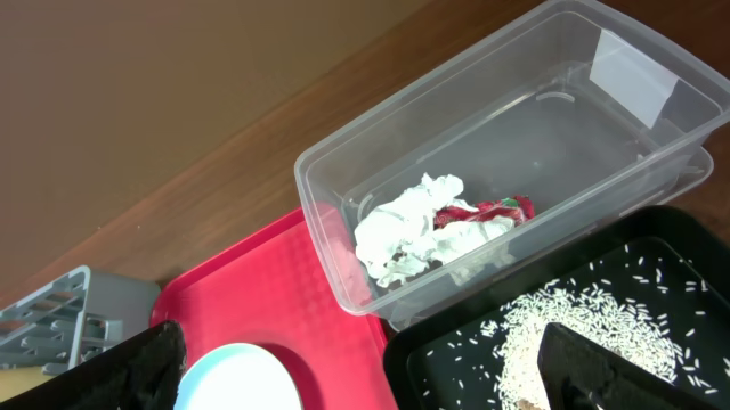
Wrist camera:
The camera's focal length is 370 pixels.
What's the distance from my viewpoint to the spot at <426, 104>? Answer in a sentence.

From the viewpoint of this photo, the spot at <426, 104> is 382 millimeters away.

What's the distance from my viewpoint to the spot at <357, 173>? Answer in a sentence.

From the viewpoint of this photo, the spot at <357, 173> is 432 millimeters away.

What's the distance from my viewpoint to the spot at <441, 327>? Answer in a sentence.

From the viewpoint of this photo, the spot at <441, 327> is 337 millimeters away.

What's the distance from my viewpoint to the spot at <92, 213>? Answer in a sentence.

From the viewpoint of this photo, the spot at <92, 213> is 641 millimeters away.

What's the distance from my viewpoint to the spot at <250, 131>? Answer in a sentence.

From the viewpoint of this photo, the spot at <250, 131> is 612 millimeters away.

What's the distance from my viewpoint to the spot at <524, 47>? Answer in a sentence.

From the viewpoint of this photo, the spot at <524, 47> is 368 millimeters away.

